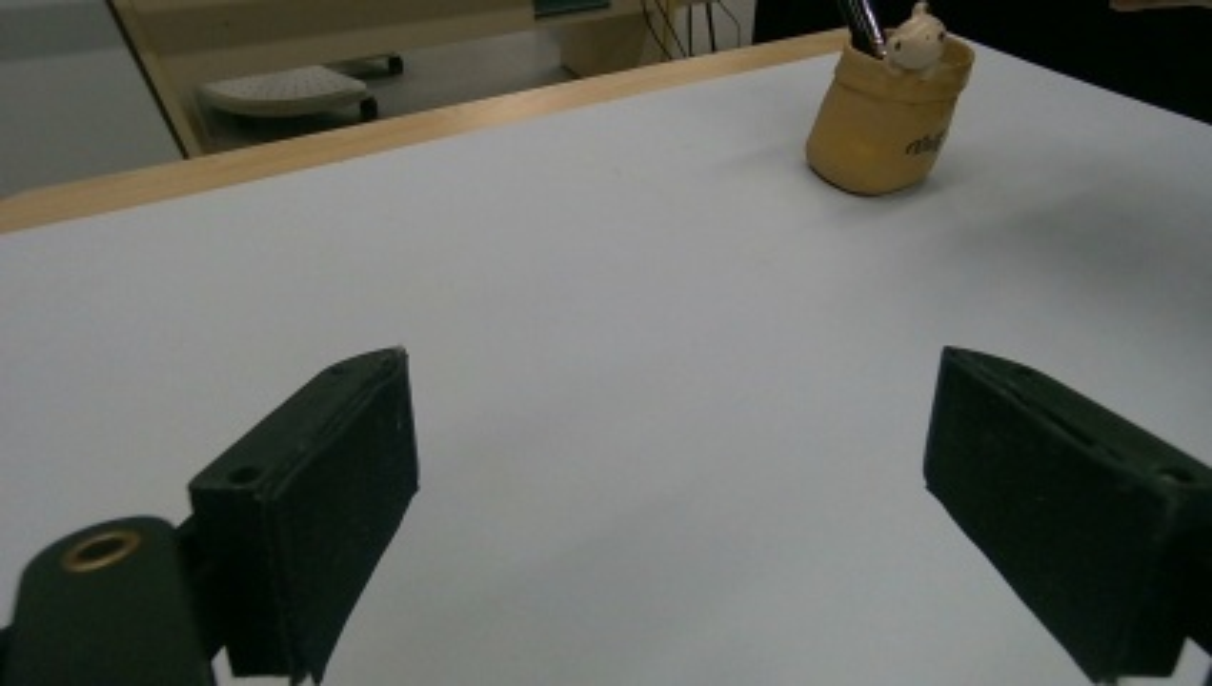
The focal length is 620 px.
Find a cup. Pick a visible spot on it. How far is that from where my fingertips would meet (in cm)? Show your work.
Where the fingertips would meet: at (663, 377), depth ≈ 11.2 cm
Cup: at (876, 135), depth ≈ 35.9 cm
Ahead = object depth - fingertip depth = 35.9 - 11.2 = 24.7 cm
Right of the fingertips ≈ 14.8 cm
Down from the fingertips ≈ -12.6 cm
Straight-line distance = sqrt(ahead^2 + right^2 + down^2) = sqrt(24.7^2 + 14.8^2 + (-12.6)^2) = 31.4 cm
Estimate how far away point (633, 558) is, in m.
0.207
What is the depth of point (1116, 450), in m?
0.066
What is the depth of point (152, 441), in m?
0.236
